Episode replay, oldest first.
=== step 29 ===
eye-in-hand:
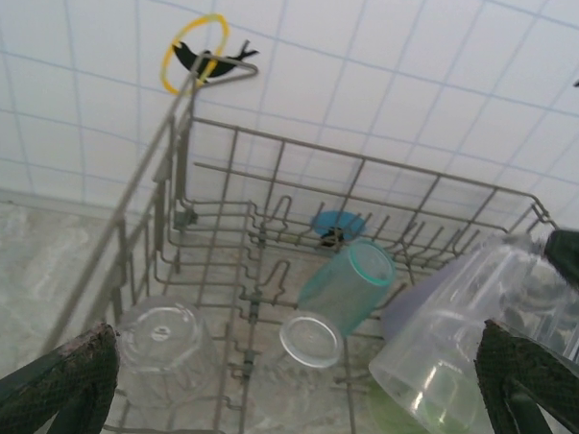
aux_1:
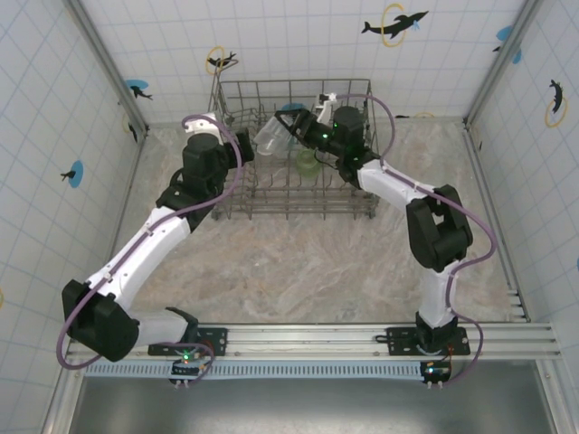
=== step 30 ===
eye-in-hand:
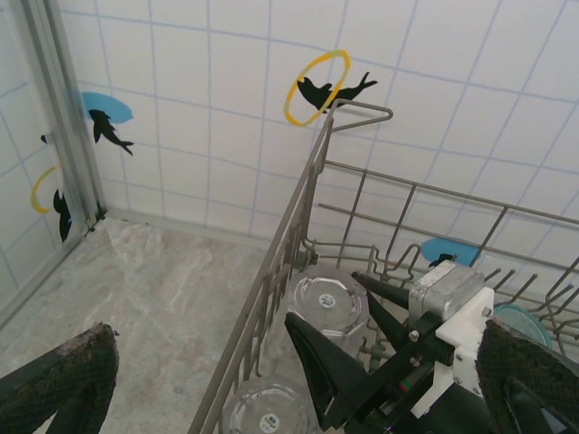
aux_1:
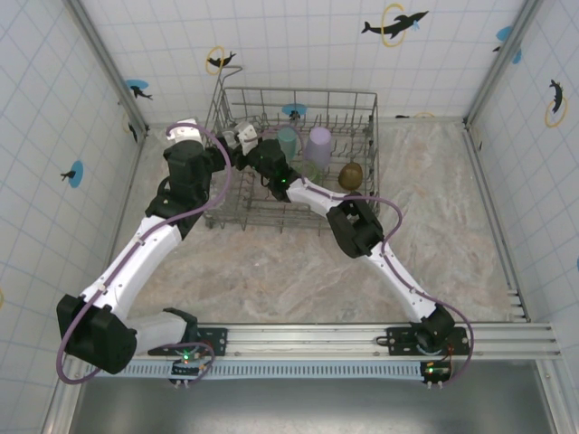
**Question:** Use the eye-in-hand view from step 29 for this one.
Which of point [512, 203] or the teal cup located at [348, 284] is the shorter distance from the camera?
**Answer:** the teal cup located at [348, 284]

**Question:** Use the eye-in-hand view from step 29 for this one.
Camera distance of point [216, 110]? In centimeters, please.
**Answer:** 46cm

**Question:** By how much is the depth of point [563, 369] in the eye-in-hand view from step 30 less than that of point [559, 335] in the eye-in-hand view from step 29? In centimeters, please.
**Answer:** 9cm

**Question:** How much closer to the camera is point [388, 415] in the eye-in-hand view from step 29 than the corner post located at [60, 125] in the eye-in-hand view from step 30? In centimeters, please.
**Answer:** 14cm

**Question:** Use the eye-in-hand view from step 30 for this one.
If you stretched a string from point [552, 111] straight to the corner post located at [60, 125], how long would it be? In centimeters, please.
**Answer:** 61cm

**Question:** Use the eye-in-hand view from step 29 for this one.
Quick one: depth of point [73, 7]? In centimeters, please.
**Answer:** 39cm

